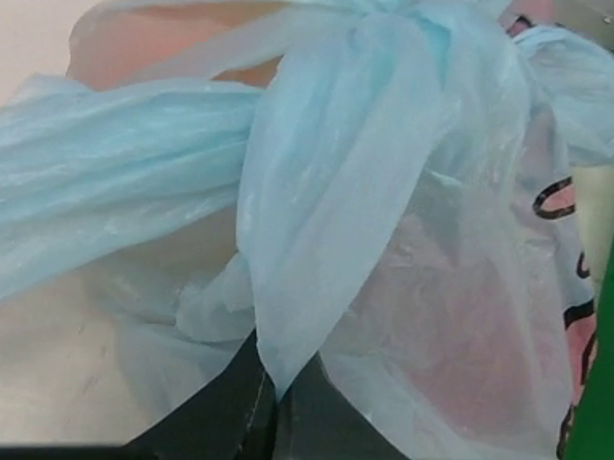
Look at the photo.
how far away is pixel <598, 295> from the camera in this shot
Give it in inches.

Estimated at 12.8 inches.

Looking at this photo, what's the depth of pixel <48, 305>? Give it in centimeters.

24.8 centimeters or so.

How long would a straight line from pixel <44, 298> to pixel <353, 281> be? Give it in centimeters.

It's about 16.7 centimeters.

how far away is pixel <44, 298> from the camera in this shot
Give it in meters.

Depth: 0.248 meters.

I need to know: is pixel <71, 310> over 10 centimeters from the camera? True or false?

true

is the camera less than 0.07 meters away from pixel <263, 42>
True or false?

false

